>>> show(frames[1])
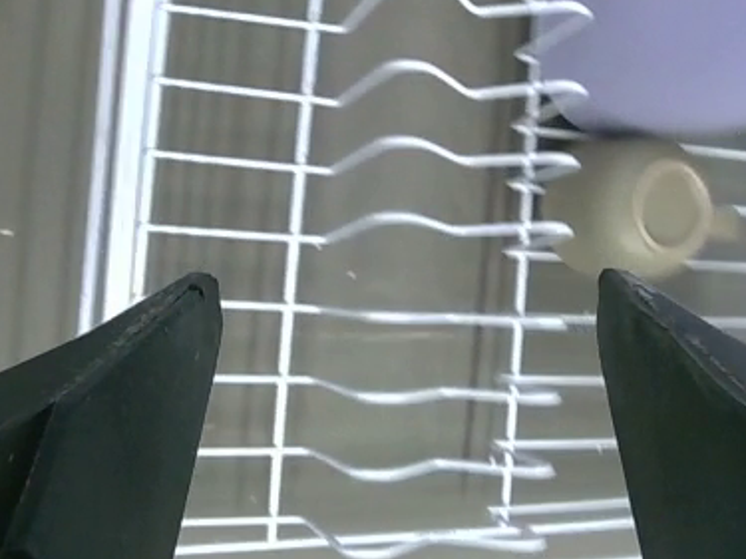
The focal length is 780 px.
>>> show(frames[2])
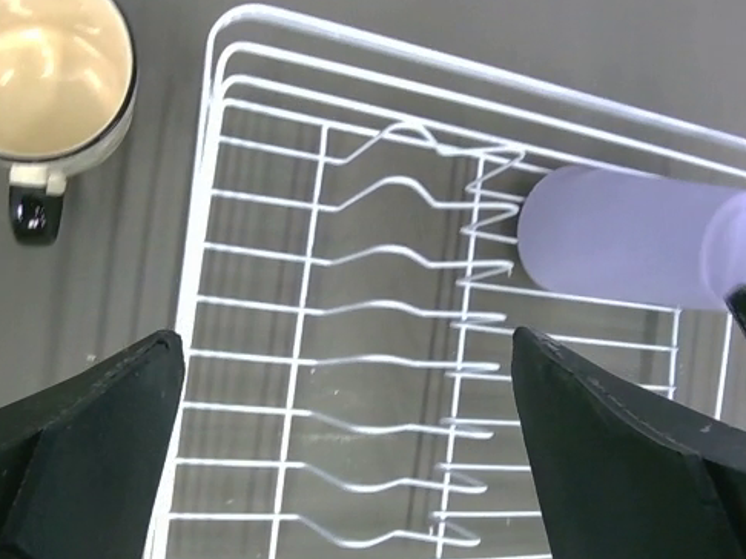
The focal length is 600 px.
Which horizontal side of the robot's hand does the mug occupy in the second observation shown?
Left
